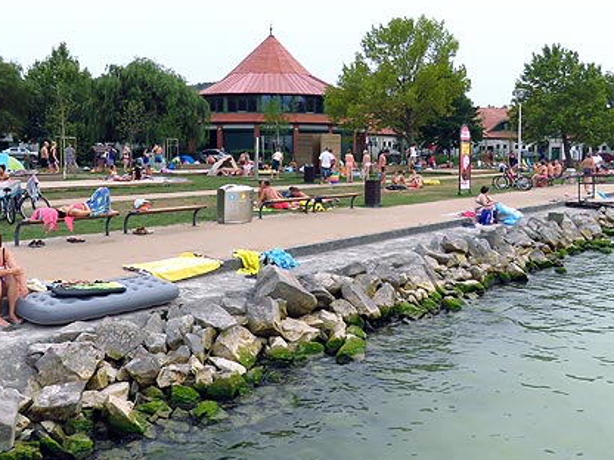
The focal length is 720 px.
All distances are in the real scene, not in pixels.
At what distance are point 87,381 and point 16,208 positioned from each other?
933 cm

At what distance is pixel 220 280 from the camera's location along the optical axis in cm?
1064

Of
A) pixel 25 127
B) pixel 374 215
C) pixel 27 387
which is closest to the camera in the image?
pixel 27 387

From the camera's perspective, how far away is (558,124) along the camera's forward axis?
170ft

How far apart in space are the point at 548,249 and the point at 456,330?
25.1 feet

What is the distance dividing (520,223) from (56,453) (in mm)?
14281

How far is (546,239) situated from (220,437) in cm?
1297

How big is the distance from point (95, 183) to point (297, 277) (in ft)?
59.8

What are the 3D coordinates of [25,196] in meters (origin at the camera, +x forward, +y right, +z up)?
(15.73, -6.08, 0.73)

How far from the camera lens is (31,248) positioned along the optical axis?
1216 centimetres

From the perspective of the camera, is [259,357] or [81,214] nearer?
[259,357]

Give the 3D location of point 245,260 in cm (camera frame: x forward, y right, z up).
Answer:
(1136, -96, -47)

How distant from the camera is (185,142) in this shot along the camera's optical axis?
49.4 metres

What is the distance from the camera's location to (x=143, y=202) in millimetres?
15861

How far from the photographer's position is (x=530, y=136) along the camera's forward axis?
55.4 meters

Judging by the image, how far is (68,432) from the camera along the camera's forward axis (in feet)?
22.4

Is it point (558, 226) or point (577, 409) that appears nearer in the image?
point (577, 409)

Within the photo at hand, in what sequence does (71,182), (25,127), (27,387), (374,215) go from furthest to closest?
1. (25,127)
2. (71,182)
3. (374,215)
4. (27,387)

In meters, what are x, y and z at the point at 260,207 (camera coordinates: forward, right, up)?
(17.57, -1.13, 0.57)

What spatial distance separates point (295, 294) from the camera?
9.85 meters

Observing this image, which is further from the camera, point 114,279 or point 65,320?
point 114,279

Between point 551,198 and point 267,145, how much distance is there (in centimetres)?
3862

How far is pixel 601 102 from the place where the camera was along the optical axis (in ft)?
173
